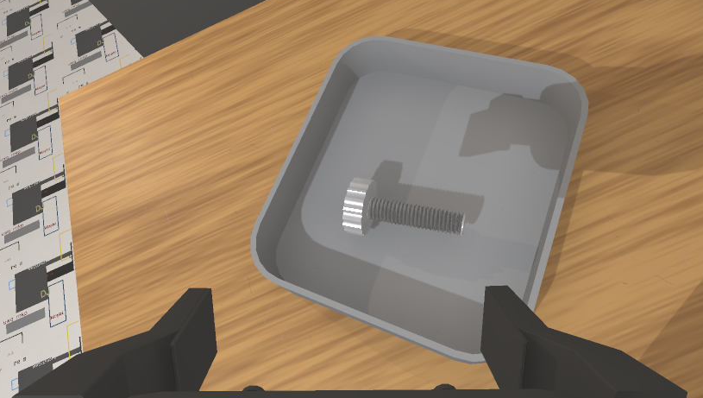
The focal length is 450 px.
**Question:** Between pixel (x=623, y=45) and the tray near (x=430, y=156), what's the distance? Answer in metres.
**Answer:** 0.166 m.

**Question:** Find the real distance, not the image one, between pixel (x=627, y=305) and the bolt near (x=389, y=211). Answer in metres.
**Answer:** 0.153 m.

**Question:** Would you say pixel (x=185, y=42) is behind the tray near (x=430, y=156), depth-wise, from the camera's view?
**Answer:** Yes.

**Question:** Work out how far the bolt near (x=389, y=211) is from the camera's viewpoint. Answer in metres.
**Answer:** 0.292 m.

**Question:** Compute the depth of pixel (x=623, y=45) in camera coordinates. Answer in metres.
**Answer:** 0.332 m.

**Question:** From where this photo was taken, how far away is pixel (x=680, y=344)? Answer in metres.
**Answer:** 0.256 m.

